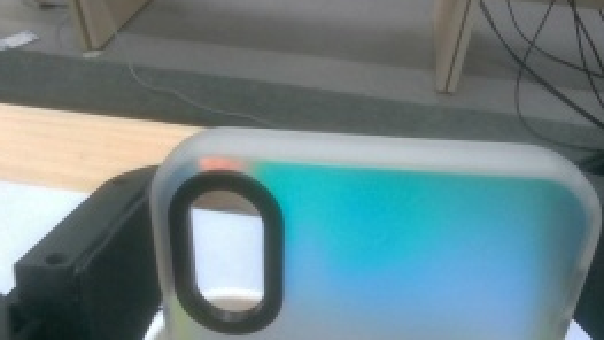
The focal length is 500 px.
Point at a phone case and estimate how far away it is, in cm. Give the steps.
Location: (428, 235)
Edges: (161, 281), (582, 281)
Size in the image = 582 - 161 = 421 px
Actual size ≈ 6.7 cm
Distance = focal length · actual size / size in the image = 500 · 6.7 / 421 = 8.0 cm
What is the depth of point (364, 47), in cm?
181.3
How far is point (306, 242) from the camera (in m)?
0.076
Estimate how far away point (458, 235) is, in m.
0.076
